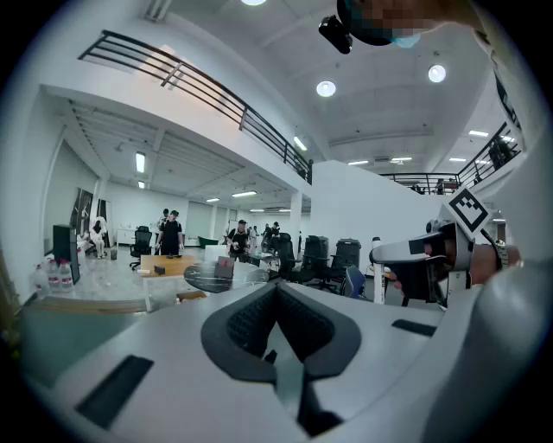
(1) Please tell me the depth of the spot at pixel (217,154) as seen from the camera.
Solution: Roughly 2.54 m from the viewpoint.
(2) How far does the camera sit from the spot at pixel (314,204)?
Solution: 4.61 m, roughly.
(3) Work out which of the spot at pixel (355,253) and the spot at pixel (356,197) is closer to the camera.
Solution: Should be the spot at pixel (355,253).
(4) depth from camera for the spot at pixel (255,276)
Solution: 1.23 m or so.
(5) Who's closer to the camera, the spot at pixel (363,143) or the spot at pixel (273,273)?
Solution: It's the spot at pixel (273,273).
